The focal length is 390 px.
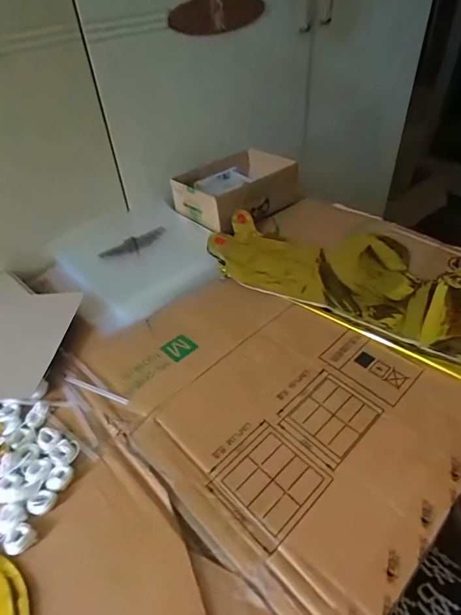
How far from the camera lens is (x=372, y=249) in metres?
0.594

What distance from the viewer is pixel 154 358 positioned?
444 millimetres

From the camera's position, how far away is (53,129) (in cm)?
59.4

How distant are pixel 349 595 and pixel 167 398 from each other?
224 mm

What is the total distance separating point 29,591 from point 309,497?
8.73 inches

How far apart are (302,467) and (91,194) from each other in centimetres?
55.1

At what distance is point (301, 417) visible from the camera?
380 millimetres

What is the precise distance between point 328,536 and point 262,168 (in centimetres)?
62.5

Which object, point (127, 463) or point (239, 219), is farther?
point (239, 219)

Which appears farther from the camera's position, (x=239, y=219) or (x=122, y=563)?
(x=239, y=219)

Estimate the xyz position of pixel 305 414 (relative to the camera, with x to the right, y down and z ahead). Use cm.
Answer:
(7.4, 10.6, 38.2)

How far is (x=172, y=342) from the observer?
0.465 m

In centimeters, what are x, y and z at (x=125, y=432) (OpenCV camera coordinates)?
(-10.2, 12.1, 37.7)

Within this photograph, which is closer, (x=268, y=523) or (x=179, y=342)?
(x=268, y=523)

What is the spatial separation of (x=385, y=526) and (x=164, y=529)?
17.7 centimetres

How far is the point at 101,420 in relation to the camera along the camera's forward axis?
1.275 feet

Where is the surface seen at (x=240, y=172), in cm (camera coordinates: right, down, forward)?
(2.0, -26.2, 75.6)

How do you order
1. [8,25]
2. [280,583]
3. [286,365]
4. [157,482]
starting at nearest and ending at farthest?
1. [280,583]
2. [157,482]
3. [286,365]
4. [8,25]

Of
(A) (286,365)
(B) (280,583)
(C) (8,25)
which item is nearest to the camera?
(B) (280,583)

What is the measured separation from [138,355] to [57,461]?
139mm

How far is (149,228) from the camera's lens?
0.708 meters

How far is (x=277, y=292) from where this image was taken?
51.3cm

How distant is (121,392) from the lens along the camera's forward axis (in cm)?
41.3
